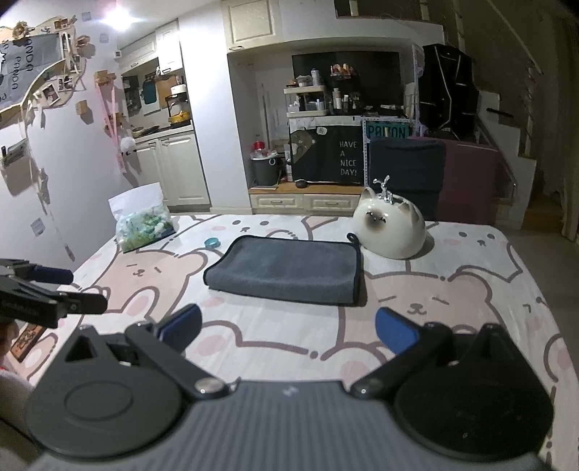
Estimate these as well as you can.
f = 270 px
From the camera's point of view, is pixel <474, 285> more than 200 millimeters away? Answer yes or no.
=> yes
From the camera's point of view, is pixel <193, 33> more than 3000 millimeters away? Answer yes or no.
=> no
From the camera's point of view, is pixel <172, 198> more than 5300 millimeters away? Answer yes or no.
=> no
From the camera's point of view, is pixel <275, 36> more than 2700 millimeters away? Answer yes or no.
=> no
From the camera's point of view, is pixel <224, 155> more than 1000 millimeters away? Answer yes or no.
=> yes
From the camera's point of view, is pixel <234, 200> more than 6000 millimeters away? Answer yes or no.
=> no
